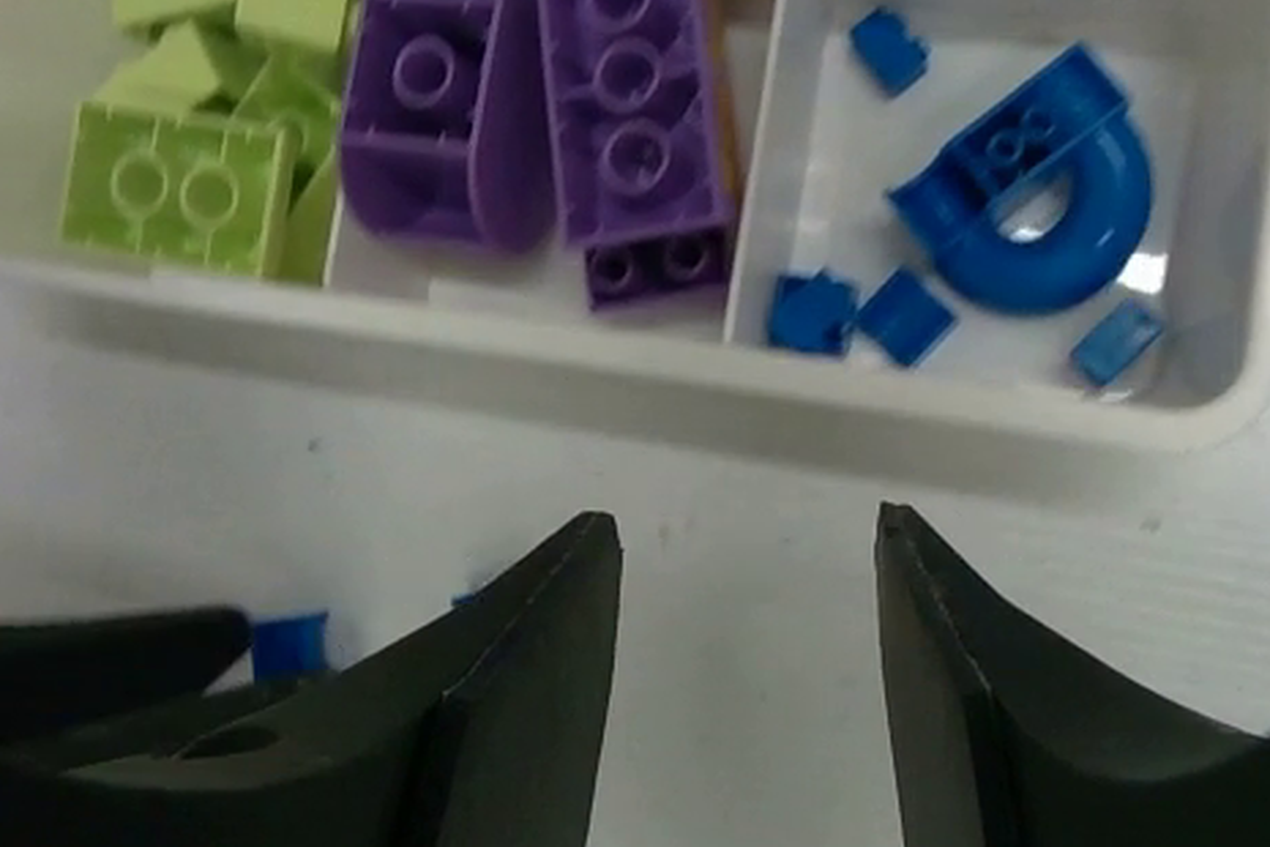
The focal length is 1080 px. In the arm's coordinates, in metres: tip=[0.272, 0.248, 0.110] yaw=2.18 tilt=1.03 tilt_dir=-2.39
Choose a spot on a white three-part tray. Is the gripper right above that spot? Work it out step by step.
White three-part tray: pixel (730, 362)
Spot straight below the gripper: (854, 534)
Offset right in the image ≈ -0.008 m
Offset up in the image ≈ 0.027 m
Image right, in the arm's axes = (cos(yaw), sin(yaw)) = (cos(2.18), sin(2.18)) = (-0.572, 0.820)
Image up, in the arm's axes = (-sin(yaw), cos(yaw)) = (-0.820, -0.572)
Move = offset right × image right + offset up × image up = -0.008 × (-0.572, 0.820) + 0.027 × (-0.820, -0.572) = (-0.018, -0.022) m
Goal = tip + move = (0.272, 0.248) + (-0.018, -0.022) = (0.254, 0.226) m
Distance to move = √((-0.018)² + (-0.022)²) = 0.028 m
Lined up (within 0.02 m)? 0.028 ≥ 0.02, so no
